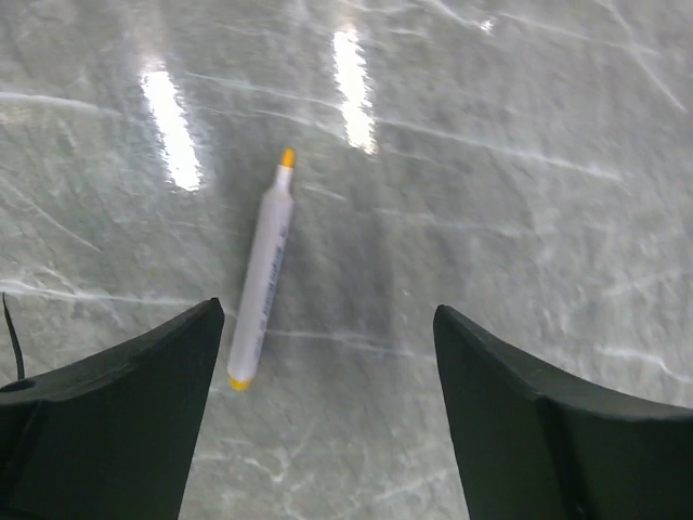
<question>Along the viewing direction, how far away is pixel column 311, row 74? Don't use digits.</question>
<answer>Seventeen centimetres</answer>
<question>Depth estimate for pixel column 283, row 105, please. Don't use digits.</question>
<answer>Seventeen centimetres</answer>
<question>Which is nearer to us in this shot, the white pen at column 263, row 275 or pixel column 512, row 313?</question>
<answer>The white pen at column 263, row 275</answer>
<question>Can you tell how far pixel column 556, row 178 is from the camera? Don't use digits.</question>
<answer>Twenty centimetres</answer>
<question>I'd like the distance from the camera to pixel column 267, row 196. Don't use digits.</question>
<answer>Eighteen centimetres</answer>
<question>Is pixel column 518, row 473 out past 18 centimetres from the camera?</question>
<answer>No</answer>
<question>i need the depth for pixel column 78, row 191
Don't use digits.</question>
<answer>Seventeen centimetres</answer>
